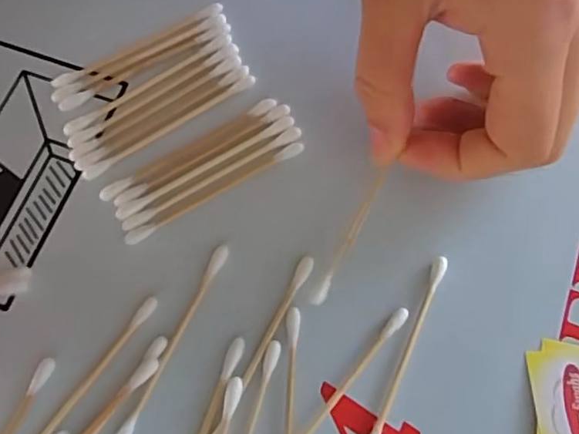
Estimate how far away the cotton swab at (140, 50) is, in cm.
22.2
